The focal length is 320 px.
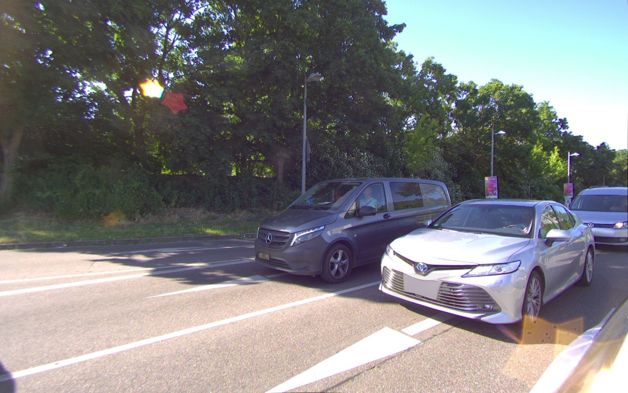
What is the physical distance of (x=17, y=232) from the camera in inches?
373

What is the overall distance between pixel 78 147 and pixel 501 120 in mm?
31510

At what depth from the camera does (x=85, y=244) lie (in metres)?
9.20

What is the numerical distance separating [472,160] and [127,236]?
3049 cm

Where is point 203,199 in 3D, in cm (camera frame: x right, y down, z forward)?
(-482, 31, 1466)

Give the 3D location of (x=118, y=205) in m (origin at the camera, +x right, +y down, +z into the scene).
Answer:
(-6.97, 0.43, 11.87)

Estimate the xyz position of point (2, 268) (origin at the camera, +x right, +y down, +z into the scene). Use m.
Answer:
(-5.96, 1.41, 6.29)

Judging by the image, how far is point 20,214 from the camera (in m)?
10.9

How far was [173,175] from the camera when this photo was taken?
16.5m

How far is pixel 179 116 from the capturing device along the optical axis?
1174 cm

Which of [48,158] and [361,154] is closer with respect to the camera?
[48,158]

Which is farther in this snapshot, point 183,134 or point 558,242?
point 183,134

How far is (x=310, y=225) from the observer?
549 cm

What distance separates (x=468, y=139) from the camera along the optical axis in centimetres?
3112

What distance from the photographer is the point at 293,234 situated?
5.47 meters

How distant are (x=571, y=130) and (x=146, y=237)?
57450mm

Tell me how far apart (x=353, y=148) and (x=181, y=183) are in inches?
496

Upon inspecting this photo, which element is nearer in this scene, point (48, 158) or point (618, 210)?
point (618, 210)

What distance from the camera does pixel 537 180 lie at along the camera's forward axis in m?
41.0

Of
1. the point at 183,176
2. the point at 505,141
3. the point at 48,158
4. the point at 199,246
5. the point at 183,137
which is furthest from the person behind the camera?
the point at 505,141

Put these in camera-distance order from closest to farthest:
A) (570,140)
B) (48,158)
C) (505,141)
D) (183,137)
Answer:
1. (183,137)
2. (48,158)
3. (505,141)
4. (570,140)

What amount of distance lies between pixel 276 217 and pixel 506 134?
30.7 metres

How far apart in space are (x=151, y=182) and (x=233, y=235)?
5562mm
